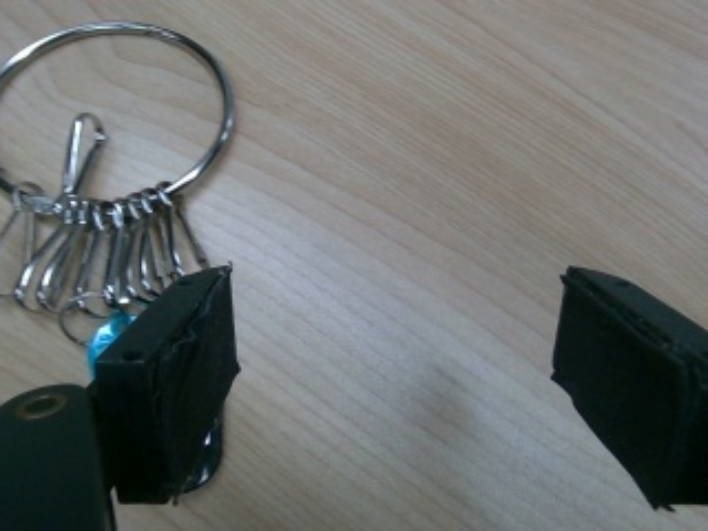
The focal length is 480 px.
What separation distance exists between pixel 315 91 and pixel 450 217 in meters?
0.070

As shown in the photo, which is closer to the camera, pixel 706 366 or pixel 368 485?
pixel 706 366

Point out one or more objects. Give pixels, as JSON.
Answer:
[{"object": "key ring", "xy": [102, 111]}, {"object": "blue tag", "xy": [111, 328]}]

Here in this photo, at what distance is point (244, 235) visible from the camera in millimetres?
159

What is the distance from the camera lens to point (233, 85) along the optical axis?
0.590ft

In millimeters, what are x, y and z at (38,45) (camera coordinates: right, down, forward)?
(-119, -83, 180)

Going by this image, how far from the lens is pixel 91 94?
0.175 meters

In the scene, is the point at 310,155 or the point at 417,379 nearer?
the point at 417,379

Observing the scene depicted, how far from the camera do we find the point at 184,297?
0.084m

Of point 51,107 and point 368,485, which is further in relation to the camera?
point 51,107

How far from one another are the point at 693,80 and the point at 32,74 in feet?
0.848

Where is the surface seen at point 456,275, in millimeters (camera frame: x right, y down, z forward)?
(34, 3, 159)

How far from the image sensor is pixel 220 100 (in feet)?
0.580

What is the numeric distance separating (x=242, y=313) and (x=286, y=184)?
0.047 metres

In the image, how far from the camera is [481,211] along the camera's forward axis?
16.7cm

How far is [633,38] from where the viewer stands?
201mm

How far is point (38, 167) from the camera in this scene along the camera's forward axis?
0.534 ft

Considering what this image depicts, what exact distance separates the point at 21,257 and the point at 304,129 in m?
0.102
